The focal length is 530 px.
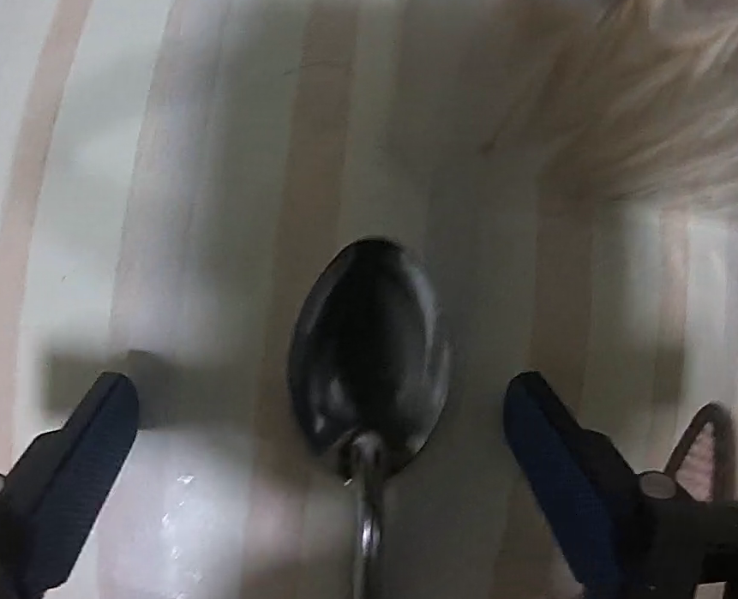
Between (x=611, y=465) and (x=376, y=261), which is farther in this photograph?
(x=376, y=261)

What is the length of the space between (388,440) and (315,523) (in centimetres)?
2.8

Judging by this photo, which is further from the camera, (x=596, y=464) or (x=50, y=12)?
(x=50, y=12)

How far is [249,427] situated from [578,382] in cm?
7.7

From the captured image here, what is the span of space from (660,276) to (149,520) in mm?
140

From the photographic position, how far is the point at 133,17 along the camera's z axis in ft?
0.362

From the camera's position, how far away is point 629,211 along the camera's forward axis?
0.122 meters

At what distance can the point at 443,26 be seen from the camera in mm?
119

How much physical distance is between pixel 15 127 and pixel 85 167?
26 mm

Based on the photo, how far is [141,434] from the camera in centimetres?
10.8

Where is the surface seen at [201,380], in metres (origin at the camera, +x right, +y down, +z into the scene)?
(-0.037, 0.019, 0.110)

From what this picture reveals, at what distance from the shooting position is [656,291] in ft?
0.400

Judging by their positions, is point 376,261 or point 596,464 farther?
point 376,261

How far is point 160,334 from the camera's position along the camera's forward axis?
10.9 centimetres

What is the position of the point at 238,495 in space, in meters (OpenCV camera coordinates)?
(-0.028, 0.045, 0.110)

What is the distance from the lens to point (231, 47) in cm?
11.3

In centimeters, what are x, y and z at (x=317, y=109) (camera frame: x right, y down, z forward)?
(-1.2, -4.4, 11.4)

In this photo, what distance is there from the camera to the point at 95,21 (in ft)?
0.358

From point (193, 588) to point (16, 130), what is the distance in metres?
0.124

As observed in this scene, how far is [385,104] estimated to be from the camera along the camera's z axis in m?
0.116
